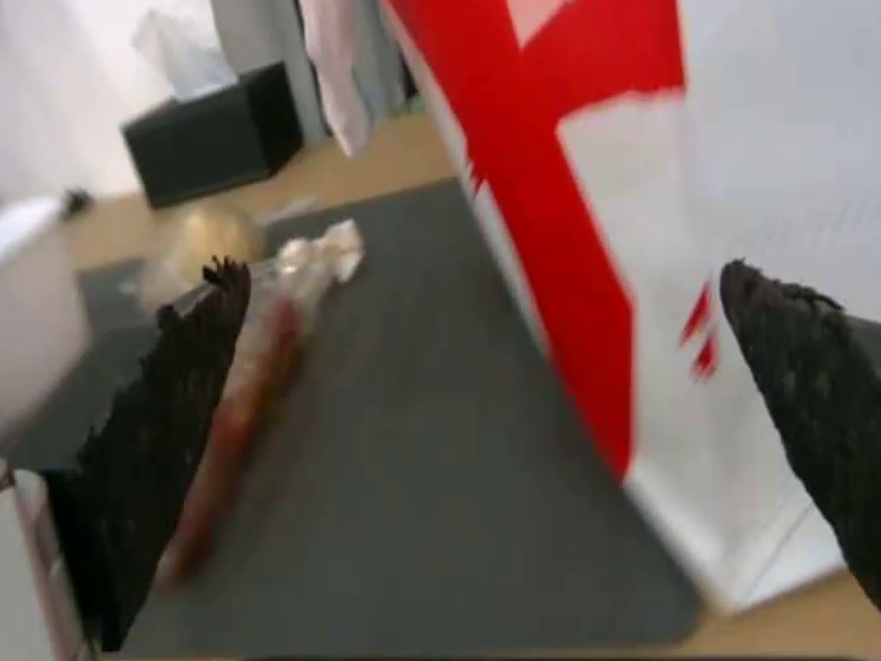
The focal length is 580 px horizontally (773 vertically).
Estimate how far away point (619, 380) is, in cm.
19.7
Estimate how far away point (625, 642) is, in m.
0.21
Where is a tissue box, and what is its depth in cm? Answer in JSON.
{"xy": [224, 139], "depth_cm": 76.8}
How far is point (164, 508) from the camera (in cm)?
9.4
